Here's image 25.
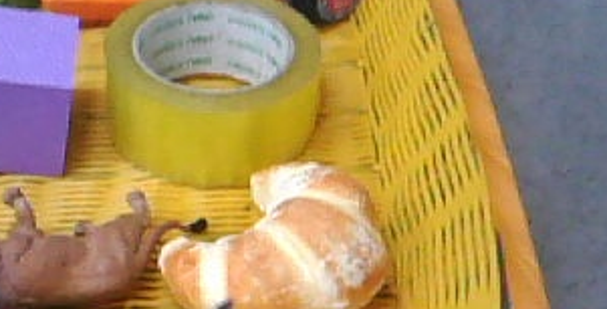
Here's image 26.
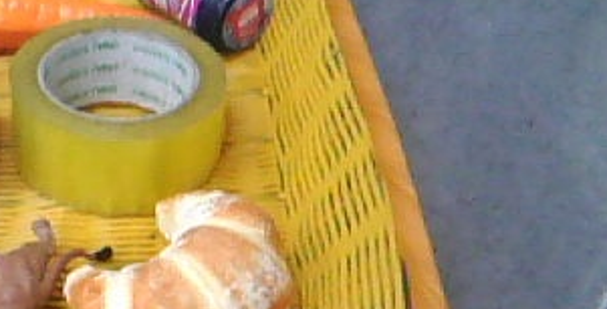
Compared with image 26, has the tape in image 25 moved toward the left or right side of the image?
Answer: right
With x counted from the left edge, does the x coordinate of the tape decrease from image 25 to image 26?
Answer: yes
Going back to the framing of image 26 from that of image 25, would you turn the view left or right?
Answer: right
